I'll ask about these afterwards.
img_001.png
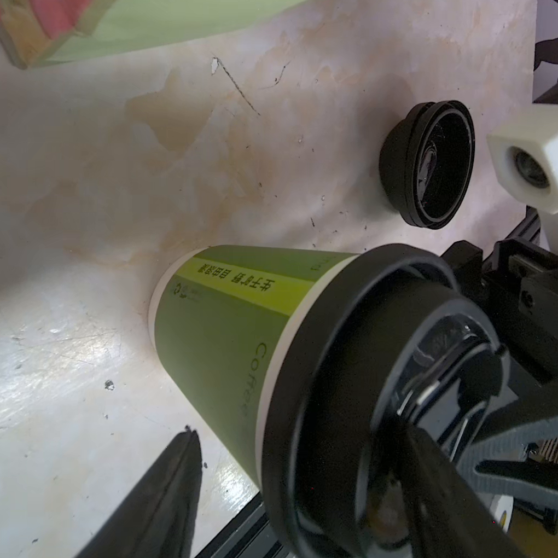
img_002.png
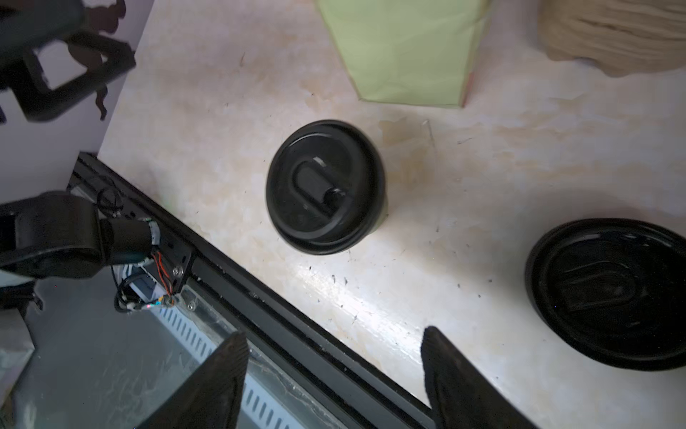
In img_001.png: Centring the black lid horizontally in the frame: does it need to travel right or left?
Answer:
Left.
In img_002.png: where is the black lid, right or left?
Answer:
Right.
